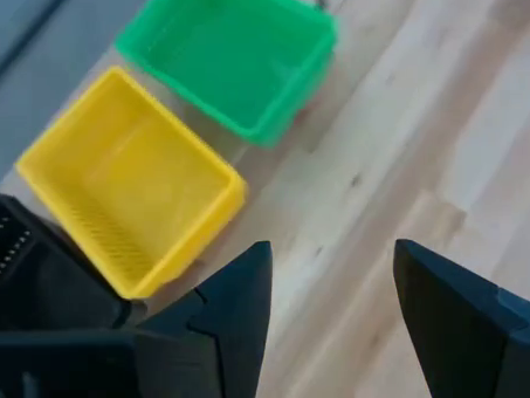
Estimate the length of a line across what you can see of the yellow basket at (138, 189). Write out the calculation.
Actual size ≈ 11.7 cm
Edges: (74, 241), (188, 127)
Size in the image = √((188 − 74)² + (241 − 127)²) = 161 px
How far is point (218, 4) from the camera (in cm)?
35.5
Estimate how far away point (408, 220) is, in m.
0.352
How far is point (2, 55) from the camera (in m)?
1.675
